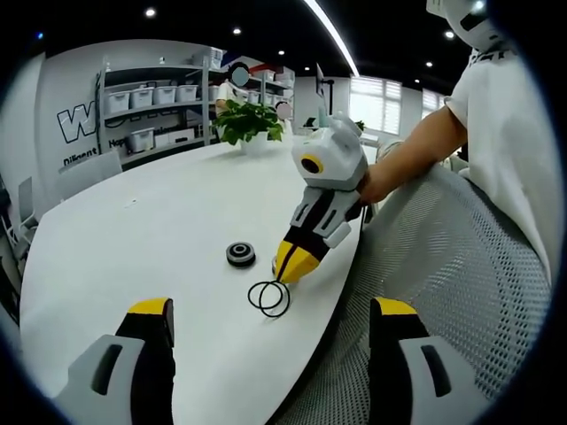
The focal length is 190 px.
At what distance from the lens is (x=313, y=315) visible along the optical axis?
19.8 cm

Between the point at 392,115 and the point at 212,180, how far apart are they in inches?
221.40

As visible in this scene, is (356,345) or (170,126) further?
(170,126)

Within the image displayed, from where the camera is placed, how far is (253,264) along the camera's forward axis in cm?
27.2

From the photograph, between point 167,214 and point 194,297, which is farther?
point 167,214

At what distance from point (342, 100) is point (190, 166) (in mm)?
5522

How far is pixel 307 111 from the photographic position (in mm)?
5044

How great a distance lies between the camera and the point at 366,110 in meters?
4.419

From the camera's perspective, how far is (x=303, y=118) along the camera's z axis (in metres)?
5.194

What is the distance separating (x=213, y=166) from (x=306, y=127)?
158.9 centimetres

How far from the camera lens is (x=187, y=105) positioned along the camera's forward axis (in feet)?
6.473

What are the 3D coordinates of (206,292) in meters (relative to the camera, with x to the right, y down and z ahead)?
(-0.095, 0.100, 0.219)

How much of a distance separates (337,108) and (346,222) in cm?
588.8

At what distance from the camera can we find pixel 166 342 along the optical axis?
0.200ft

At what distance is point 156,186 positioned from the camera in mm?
562

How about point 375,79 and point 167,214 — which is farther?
point 375,79

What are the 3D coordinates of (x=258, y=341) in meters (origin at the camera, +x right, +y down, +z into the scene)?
(-0.023, 0.133, 0.167)

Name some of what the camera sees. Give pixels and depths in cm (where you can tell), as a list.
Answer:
- mesh chair [425,257]
- dark metal wheel [240,254]: 26.1 cm
- potted plant [248,124]: 81.7 cm
